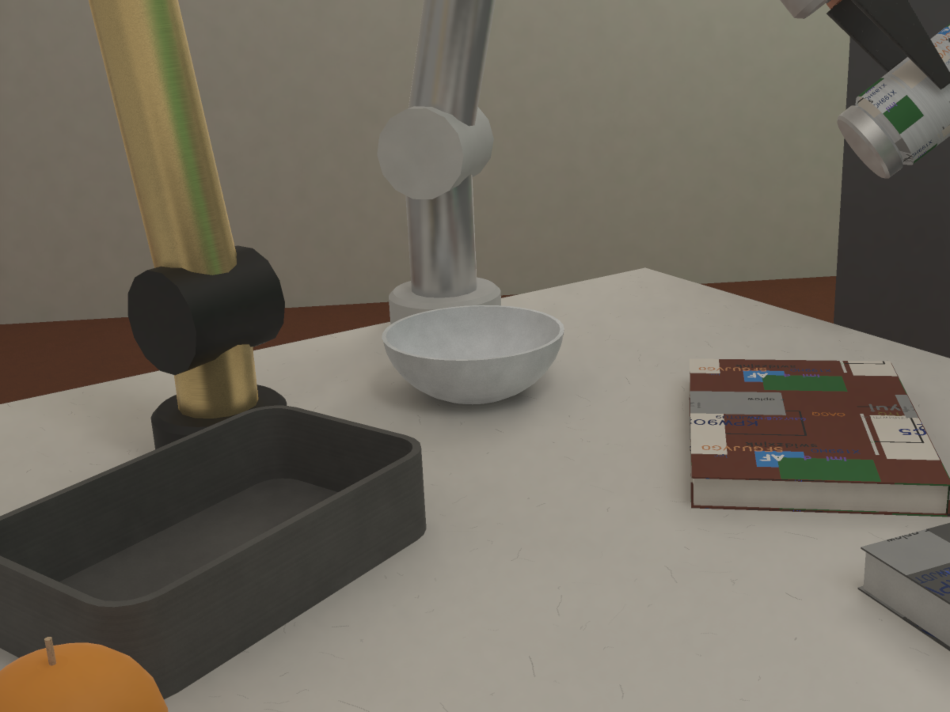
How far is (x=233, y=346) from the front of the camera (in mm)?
717

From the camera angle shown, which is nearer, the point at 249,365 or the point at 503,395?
the point at 249,365

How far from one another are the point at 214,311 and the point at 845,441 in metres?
0.380

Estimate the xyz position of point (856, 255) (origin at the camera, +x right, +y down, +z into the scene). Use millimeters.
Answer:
(425, -112, 1299)

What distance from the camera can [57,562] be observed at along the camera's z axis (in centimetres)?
59.9

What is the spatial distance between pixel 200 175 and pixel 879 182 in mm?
821

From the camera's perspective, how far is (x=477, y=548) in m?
0.623

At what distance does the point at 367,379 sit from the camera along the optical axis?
885mm

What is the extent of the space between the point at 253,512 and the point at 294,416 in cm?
6.2

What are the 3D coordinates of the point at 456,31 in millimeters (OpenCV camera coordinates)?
(-14, -247, 888)

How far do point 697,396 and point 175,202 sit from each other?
35.2 cm

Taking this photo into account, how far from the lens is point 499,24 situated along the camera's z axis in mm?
3463

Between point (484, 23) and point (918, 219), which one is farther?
point (918, 219)

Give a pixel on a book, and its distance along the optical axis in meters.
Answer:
(810, 439), 0.693 meters

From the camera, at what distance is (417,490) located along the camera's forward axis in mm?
628

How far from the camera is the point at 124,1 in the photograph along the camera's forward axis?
0.665m

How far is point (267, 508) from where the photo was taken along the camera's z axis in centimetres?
67.3

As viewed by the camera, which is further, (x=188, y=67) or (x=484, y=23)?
(x=484, y=23)

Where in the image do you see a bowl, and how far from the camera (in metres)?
(473,342), 0.894 metres
